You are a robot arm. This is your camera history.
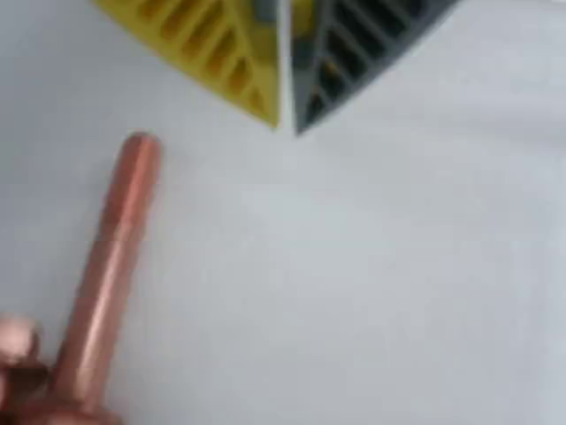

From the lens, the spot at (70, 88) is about 17.8 centimeters away.
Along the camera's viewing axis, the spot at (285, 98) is 18.0 centimeters out.
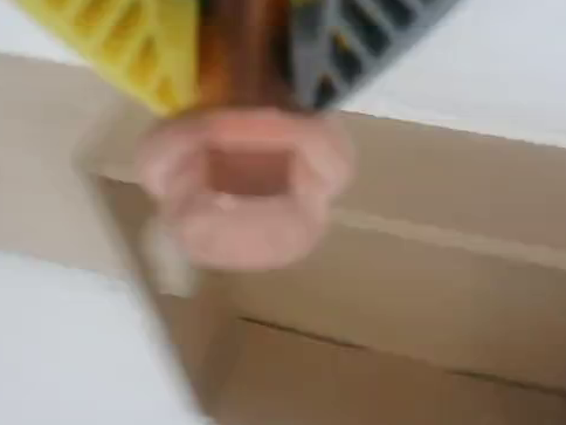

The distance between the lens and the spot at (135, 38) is 7.9 centimeters.
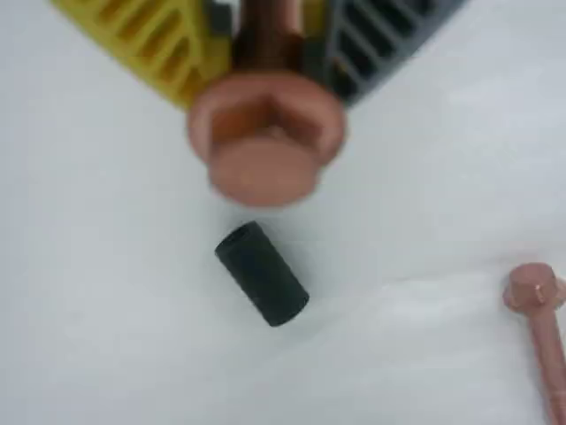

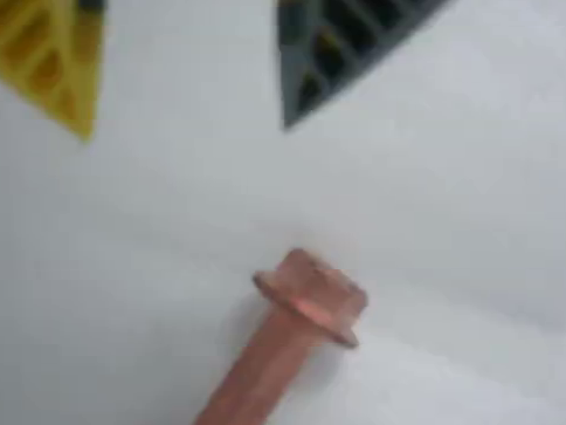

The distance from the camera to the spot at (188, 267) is 22.3 centimeters.
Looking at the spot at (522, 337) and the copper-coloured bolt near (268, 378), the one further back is the spot at (522, 337).
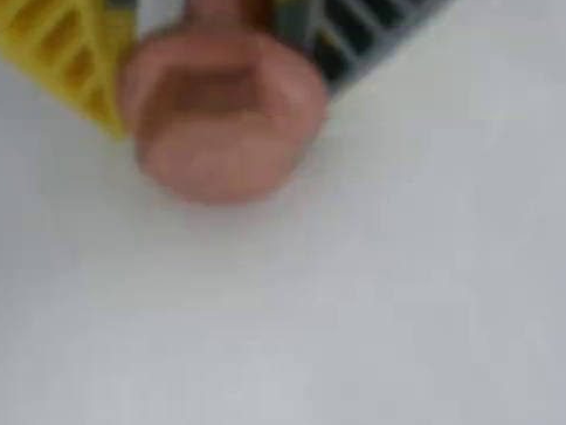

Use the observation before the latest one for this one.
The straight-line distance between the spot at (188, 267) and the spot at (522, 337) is 13.4 centimeters.
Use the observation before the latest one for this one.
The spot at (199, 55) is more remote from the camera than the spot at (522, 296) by 3.6 centimeters.
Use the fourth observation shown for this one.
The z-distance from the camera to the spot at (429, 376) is 20.3 centimeters.
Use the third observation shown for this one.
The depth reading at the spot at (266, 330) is 27.5 centimeters.
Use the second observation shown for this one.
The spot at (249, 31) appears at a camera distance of 8.7 centimeters.
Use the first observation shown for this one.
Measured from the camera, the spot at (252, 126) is 18.4 centimeters away.
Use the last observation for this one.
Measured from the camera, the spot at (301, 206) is 14.8 centimeters away.
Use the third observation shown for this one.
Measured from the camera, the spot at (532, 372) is 23.6 centimeters away.
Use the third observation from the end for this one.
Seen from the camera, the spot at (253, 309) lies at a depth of 28.4 centimeters.
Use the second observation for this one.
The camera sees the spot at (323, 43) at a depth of 7.8 centimeters.
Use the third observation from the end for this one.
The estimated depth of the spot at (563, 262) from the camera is 26.3 centimeters.
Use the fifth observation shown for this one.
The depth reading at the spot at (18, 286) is 13.7 centimeters.
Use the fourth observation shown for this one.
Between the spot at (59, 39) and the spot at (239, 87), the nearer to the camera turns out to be the spot at (59, 39).
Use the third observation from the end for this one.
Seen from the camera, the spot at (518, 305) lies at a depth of 24.6 centimeters.
